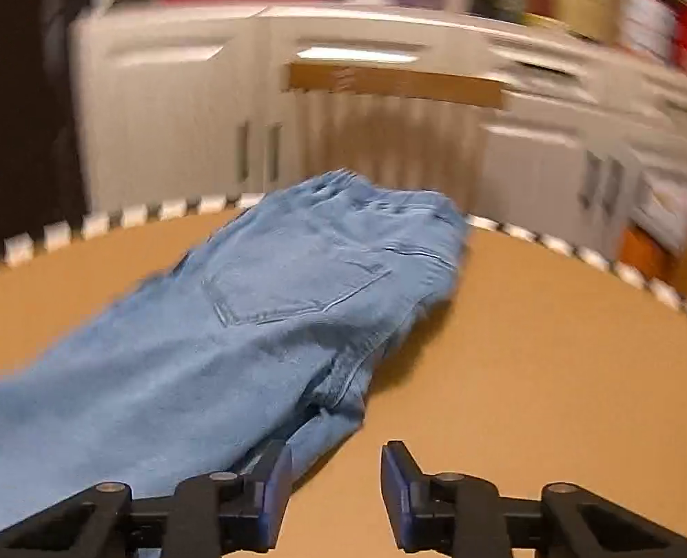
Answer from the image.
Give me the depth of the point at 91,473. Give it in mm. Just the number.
194
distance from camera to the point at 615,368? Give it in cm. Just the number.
34.2
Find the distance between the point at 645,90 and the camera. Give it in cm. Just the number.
114.2
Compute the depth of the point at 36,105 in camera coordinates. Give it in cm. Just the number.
148.3
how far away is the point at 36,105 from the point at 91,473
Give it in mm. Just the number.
1756
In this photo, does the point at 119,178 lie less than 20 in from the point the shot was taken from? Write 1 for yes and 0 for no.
0
